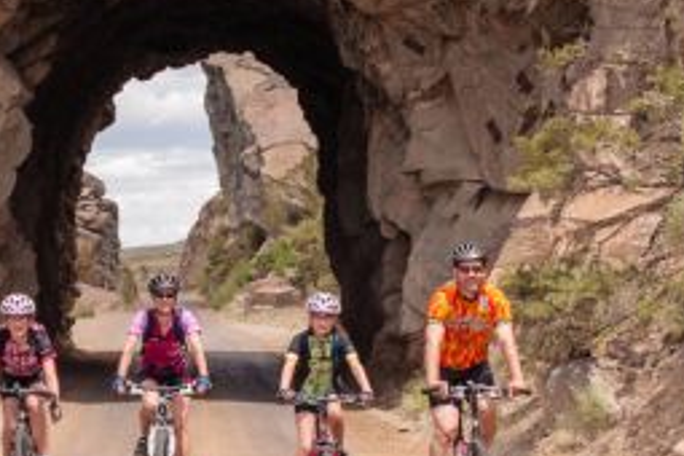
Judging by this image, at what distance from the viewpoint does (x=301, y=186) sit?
71.8 metres

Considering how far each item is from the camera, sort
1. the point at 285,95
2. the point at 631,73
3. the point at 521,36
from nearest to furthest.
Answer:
the point at 631,73
the point at 521,36
the point at 285,95

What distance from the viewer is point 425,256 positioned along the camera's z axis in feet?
90.3

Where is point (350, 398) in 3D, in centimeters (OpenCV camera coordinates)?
(6, 133, 1098)

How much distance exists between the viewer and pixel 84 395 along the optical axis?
90.7 ft

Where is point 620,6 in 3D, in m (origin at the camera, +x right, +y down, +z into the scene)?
(4.38, -3.47, 21.67)

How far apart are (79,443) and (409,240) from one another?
12.9 m

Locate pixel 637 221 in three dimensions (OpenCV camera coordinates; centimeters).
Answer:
(387, -9, 1822)

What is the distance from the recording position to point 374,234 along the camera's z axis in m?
35.3

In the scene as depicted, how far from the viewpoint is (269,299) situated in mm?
64316

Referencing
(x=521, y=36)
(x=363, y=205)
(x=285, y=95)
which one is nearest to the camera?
(x=521, y=36)

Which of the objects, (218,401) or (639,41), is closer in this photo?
(639,41)

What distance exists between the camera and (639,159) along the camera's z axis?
1864 centimetres

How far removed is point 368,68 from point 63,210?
48.8ft

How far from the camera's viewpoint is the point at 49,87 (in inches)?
1454

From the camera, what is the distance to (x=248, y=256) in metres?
74.7

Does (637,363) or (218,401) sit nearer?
(637,363)

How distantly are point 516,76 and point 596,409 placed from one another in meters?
11.7

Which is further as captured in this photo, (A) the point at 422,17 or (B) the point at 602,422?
(A) the point at 422,17

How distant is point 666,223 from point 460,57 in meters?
11.5

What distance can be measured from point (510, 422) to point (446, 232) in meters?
9.65

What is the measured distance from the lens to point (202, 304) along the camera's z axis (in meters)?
78.8

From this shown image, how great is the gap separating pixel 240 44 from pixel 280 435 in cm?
2321
